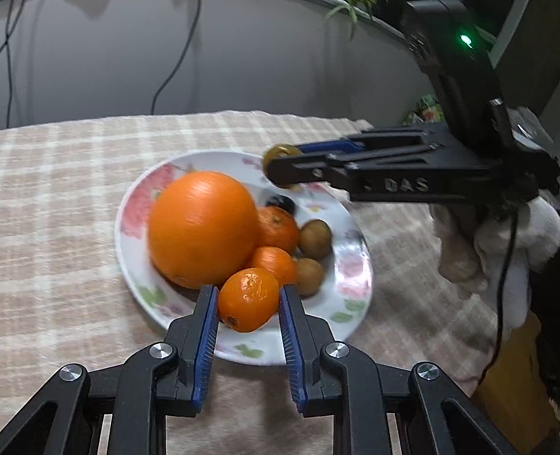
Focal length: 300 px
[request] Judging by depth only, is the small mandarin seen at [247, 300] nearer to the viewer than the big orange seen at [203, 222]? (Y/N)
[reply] Y
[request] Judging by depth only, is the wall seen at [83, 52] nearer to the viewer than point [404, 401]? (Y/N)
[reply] N
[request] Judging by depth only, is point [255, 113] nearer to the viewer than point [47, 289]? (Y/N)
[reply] N
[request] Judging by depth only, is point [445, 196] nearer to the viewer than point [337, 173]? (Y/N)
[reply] Y
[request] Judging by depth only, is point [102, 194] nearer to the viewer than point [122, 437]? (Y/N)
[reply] N
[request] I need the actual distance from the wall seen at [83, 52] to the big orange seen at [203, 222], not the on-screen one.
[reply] 383 millimetres
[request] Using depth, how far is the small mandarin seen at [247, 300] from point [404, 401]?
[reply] 70 millimetres
